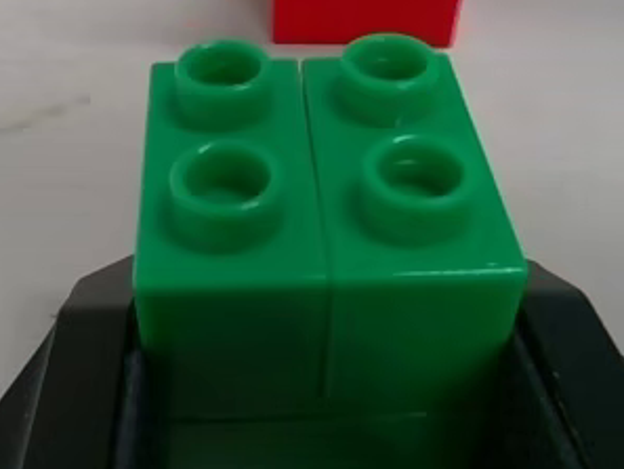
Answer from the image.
Prompt: How far do you reckon point (x=490, y=377) is from point (x=213, y=205)? (in m) Digits only.
Response: 0.030

Prompt: How far do you reckon point (x=408, y=93) is from point (x=494, y=272)? (in m) Digits only.
Response: 0.021

Prompt: How far do you reckon point (x=526, y=419) is from point (x=51, y=99)? (in m) Digits only.
Response: 0.098

Prompt: Estimate how far from the lens point (x=494, y=272) is. (in m) Digits only.
Response: 0.069

